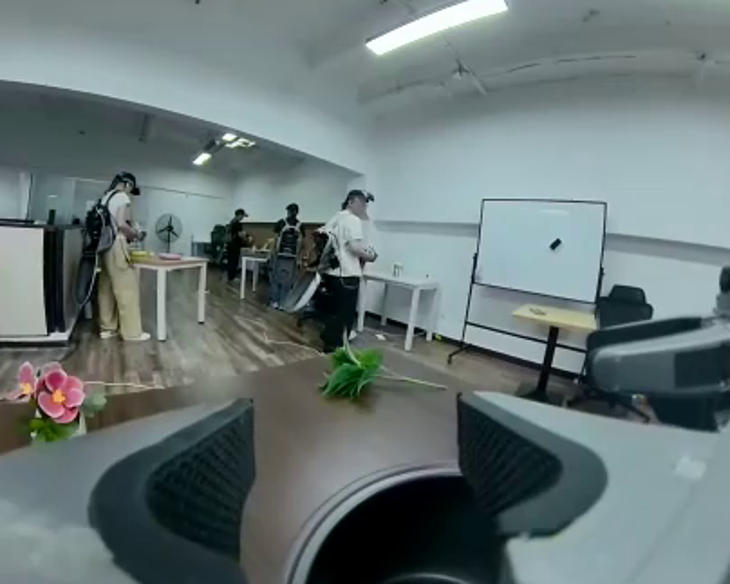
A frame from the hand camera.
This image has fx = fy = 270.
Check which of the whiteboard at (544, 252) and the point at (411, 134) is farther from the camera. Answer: point at (411, 134)
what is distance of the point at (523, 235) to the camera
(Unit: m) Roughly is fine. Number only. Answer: 2.35
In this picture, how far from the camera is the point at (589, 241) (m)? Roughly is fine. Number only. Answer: 1.96
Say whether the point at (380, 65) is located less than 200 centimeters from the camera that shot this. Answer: No
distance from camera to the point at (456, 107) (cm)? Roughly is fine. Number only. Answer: 273
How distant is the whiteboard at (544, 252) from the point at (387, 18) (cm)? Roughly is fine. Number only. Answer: 267
